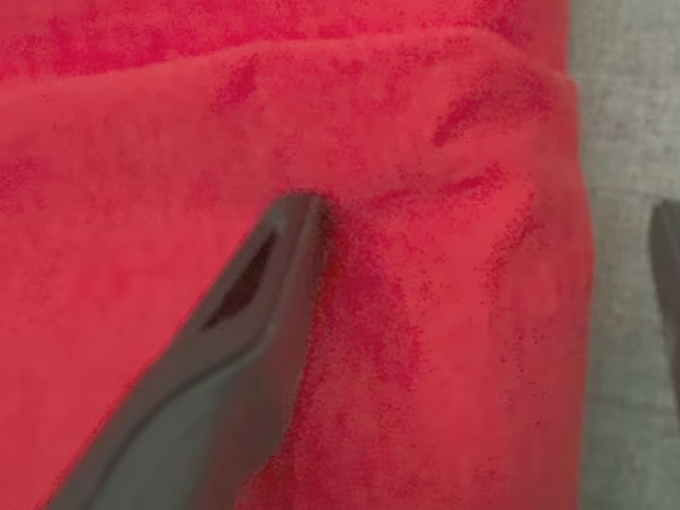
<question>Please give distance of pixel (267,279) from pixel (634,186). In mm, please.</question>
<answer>53mm.</answer>
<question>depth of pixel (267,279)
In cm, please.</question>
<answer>9.2cm.</answer>
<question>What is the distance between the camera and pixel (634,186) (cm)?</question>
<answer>11.1cm.</answer>
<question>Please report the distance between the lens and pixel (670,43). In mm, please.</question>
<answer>113mm.</answer>
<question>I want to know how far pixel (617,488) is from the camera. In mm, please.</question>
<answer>104mm.</answer>
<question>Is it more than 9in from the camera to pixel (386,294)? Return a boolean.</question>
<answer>False</answer>
